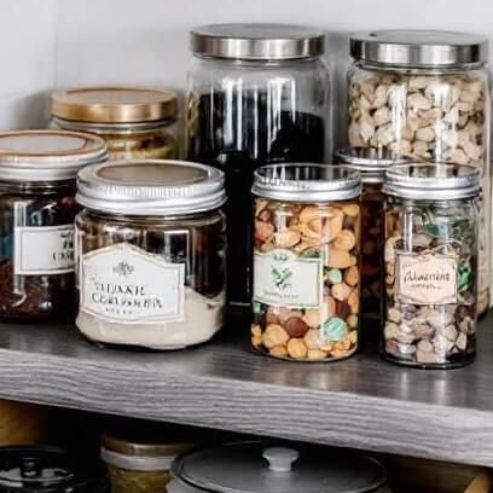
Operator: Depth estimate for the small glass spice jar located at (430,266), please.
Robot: around 1.6 meters
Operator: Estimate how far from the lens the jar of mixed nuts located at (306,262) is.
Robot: around 1.7 meters
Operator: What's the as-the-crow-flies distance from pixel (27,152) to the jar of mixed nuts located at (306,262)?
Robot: around 0.2 meters
